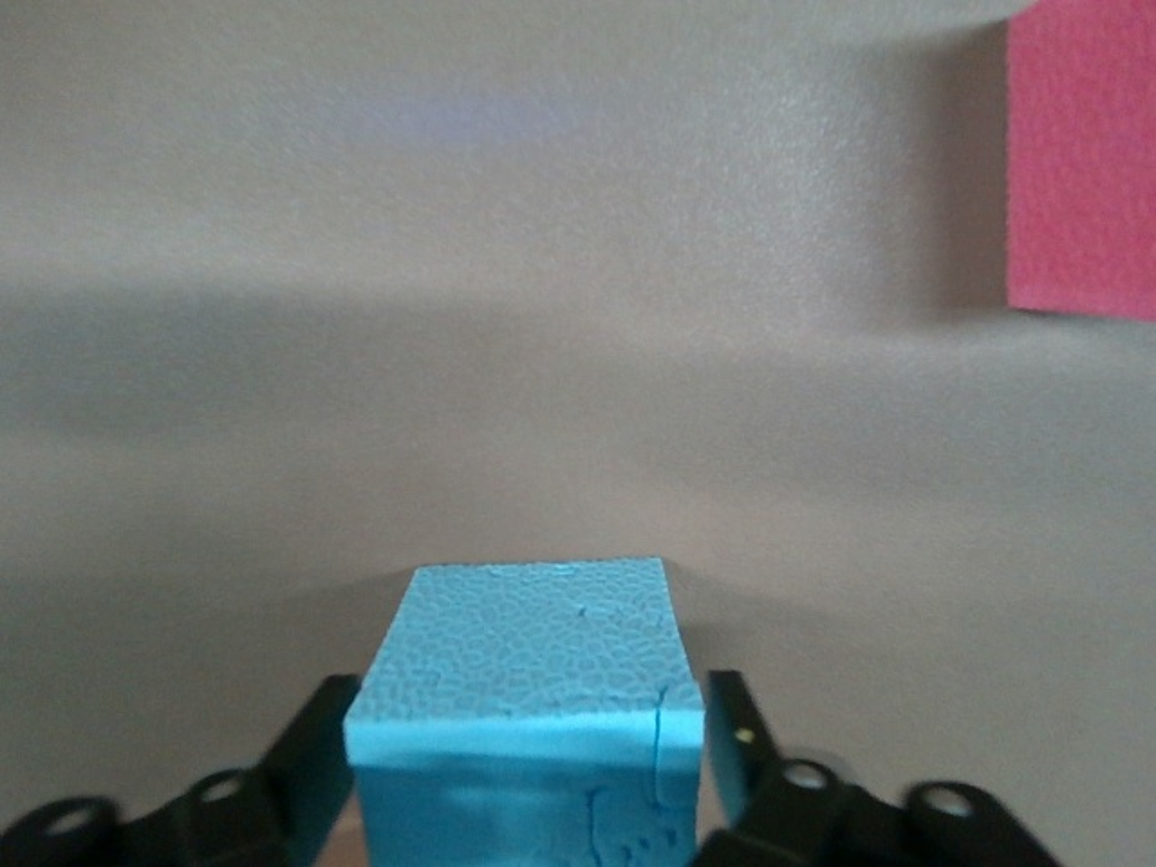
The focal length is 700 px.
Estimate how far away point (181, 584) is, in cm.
17.1
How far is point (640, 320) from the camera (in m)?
0.155
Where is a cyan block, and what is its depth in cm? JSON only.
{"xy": [524, 723], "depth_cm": 11.1}
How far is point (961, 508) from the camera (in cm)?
16.7
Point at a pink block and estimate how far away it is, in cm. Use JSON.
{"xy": [1081, 55], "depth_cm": 12.5}
